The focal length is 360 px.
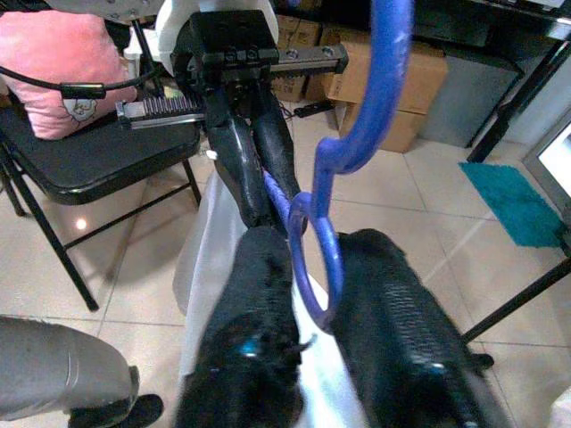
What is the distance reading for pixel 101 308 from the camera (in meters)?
0.949

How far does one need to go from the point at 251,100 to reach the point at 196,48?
0.033 metres

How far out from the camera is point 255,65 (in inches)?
6.50

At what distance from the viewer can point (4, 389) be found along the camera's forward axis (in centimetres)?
30.6

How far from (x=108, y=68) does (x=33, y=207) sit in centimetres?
38.0

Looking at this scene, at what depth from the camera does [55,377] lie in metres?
0.361

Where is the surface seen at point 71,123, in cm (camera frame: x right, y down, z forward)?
(-50.7, -20.7, 84.3)

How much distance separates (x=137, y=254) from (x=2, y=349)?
2.563ft

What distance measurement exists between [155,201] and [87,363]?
0.714m

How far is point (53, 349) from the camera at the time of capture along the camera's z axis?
1.202 ft

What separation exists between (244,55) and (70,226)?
1.129 metres

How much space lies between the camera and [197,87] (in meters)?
0.178

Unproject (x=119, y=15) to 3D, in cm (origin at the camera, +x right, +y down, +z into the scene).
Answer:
(-10.4, -12.1, 22.1)

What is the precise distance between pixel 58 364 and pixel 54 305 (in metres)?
0.699

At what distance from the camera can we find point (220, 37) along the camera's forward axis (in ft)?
0.523

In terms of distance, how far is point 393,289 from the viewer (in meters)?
0.066

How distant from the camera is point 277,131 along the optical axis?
0.170m

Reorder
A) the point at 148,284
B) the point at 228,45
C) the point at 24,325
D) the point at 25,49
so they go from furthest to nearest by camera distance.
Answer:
1. the point at 148,284
2. the point at 25,49
3. the point at 24,325
4. the point at 228,45

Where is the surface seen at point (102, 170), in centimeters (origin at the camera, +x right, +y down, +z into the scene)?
(-41.3, -9.1, 80.2)

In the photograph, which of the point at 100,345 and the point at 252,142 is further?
the point at 100,345

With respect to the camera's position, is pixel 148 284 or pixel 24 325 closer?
pixel 24 325

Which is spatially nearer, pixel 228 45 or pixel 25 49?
pixel 228 45

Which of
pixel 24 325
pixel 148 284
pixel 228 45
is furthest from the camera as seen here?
pixel 148 284
